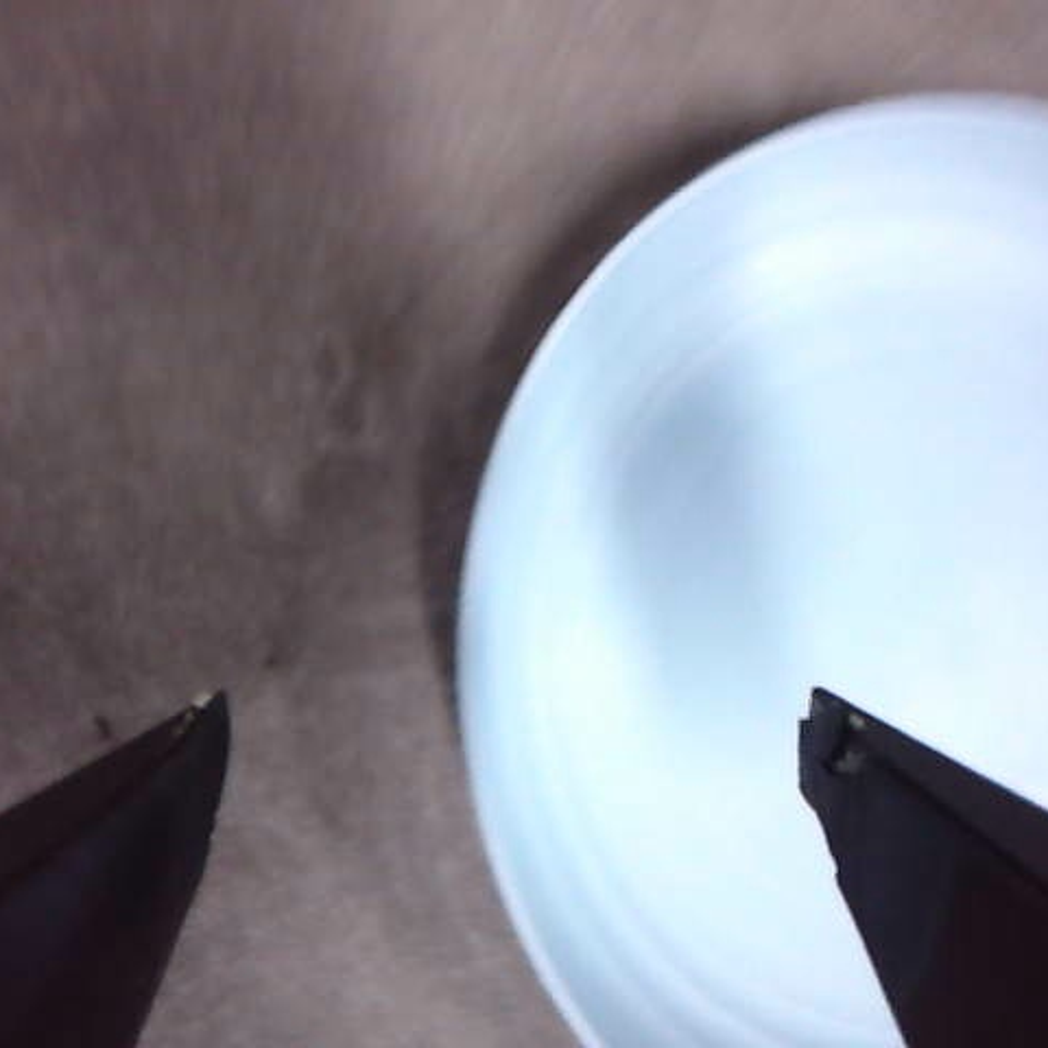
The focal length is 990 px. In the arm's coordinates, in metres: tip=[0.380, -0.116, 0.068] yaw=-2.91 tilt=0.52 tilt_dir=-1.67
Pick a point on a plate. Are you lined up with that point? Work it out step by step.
Plate: pixel (852, 435)
Spot straight below the gripper: (476, 709)
Gap right in the image ≈ 0.081 m
Gap up in the image ≈ 0.054 m
Image right, in the arm's axes = (cos(yaw), sin(yaw)) = (cos(-2.91), sin(-2.91)) = (-0.973, -0.230)
Image up, in the arm's axes = (-sin(yaw), cos(yaw)) = (0.230, -0.973)
Move = gap right · image right + gap up · image up = 0.081 · (-0.973, -0.230) + 0.054 · (0.230, -0.973) = (-0.066, -0.071) m
New position = tip + move = (0.380, -0.116) + (-0.066, -0.071) = (0.314, -0.187) m
Length of the move = √((-0.066)² + (-0.071)²) = 0.097 m
Lined up (within 0.02 m)? 0.097 ≥ 0.02, so no
